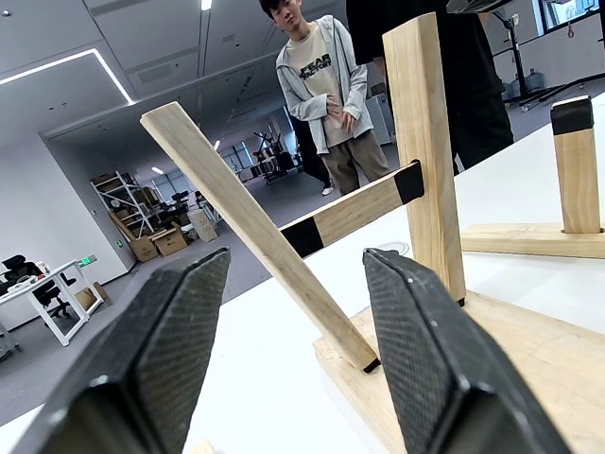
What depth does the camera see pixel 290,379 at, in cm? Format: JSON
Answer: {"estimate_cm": 27.6}
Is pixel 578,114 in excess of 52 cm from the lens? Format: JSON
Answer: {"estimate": false}
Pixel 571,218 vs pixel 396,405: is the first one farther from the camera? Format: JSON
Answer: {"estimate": true}
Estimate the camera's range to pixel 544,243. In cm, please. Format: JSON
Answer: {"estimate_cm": 28.5}
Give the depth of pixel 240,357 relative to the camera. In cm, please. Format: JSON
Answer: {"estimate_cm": 34.0}
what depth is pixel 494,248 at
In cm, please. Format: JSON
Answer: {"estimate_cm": 32.7}
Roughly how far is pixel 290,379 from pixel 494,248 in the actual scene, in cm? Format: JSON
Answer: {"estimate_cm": 26.8}
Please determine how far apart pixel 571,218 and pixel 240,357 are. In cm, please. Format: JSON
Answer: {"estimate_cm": 37.3}
